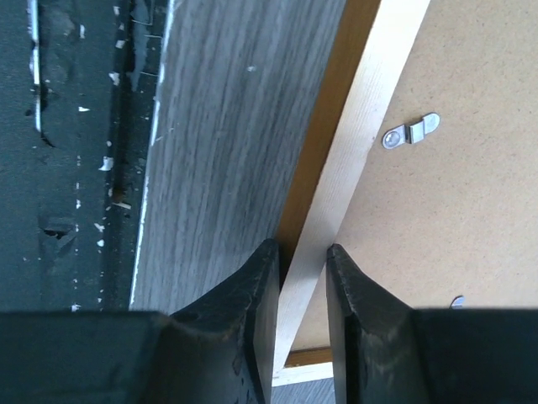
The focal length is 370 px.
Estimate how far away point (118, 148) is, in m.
0.112
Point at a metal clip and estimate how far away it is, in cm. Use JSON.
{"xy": [407, 134], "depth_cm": 14.1}
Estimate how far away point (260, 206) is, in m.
0.141
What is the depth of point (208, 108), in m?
0.113
